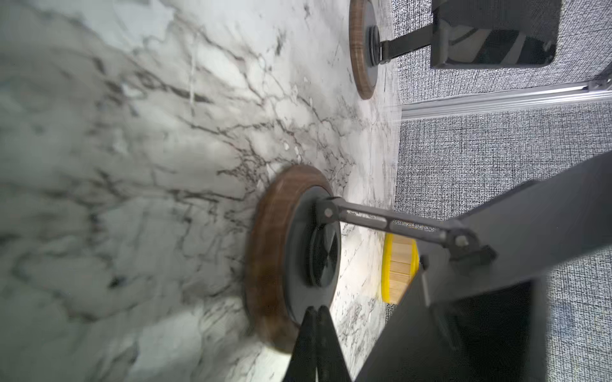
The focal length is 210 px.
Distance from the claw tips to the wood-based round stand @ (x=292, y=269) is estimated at 2.2 centimeters.
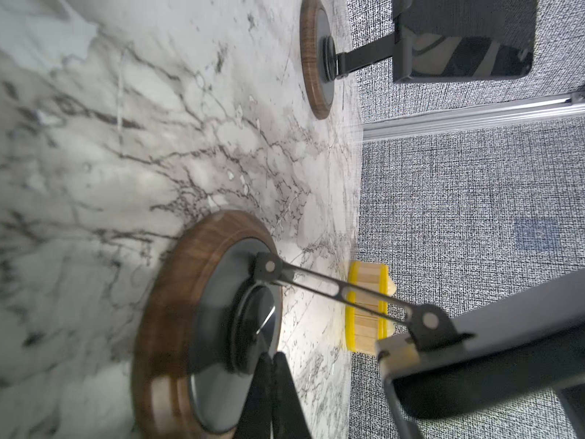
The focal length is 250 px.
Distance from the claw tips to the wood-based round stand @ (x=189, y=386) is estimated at 3.2 centimeters.
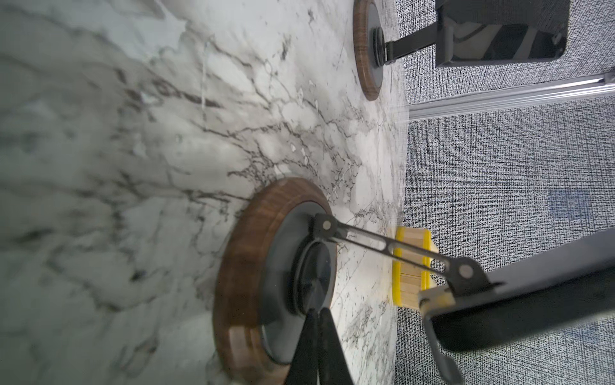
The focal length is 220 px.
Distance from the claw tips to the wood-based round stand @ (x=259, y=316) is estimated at 2.8 centimeters.
